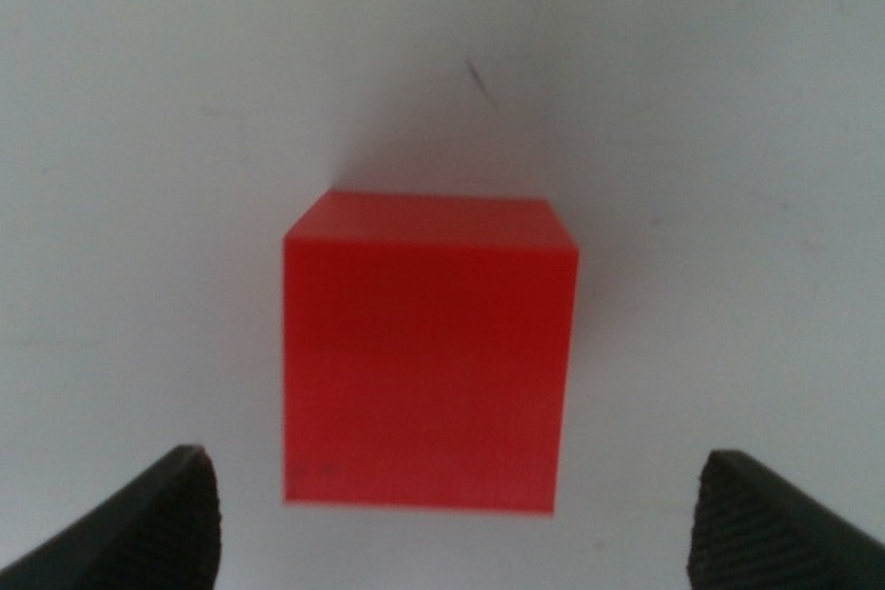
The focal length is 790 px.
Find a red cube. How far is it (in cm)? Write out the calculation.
Pixel: (431, 277)
Edges: (285, 344), (567, 357)
Span in the image = √((567 - 285)² + (357 - 344)²) = 282 px
Real span ≈ 5.0 cm
Distance from the camera = focal length · real span / span in the image = 790 · 5.0 / 282 = 14.0 cm
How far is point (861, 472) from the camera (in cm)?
19.0
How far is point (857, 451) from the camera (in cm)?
18.8
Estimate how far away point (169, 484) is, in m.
0.101
